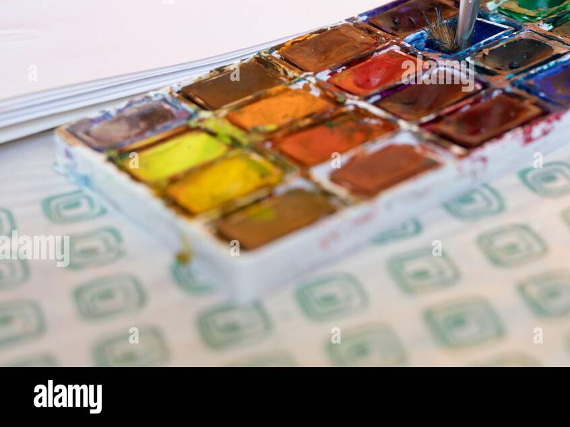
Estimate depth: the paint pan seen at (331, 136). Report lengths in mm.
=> 356 mm from the camera.
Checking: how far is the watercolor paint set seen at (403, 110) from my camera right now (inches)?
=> About 14.4 in from the camera.
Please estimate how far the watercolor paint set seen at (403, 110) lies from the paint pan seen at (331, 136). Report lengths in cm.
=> It comes to 2.1 cm.
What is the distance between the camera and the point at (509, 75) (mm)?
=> Approximately 378 mm.
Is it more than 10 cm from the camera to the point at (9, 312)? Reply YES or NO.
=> YES.
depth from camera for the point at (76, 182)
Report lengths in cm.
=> The point at (76, 182) sits about 36.2 cm away.
